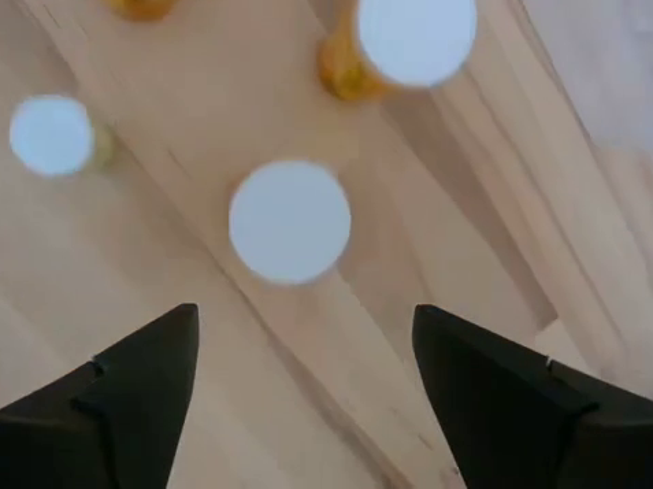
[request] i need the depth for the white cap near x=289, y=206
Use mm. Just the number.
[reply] 156
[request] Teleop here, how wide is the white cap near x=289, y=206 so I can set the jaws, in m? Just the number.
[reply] 0.043
